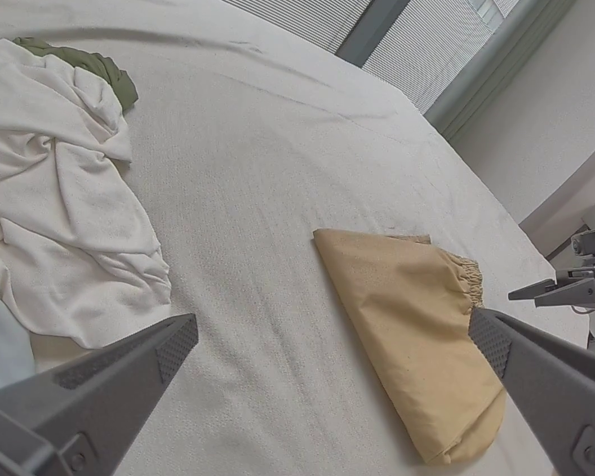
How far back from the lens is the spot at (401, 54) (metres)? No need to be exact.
1.27 metres
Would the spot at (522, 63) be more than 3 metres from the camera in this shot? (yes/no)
no
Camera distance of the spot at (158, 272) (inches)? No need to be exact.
8 inches
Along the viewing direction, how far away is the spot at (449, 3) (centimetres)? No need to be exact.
105 centimetres
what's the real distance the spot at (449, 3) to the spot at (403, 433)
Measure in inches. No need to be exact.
68 inches
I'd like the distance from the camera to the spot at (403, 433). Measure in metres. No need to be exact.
0.24 metres
